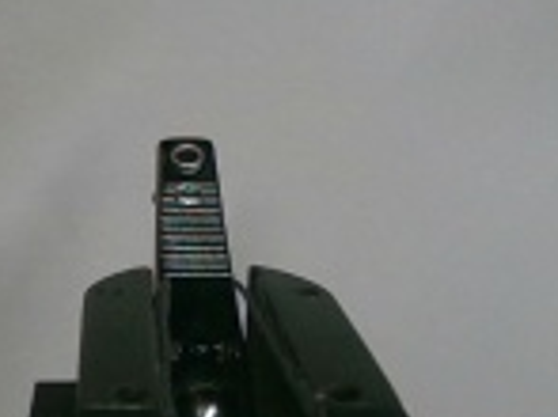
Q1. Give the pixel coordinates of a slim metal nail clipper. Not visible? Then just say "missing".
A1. <191, 240>

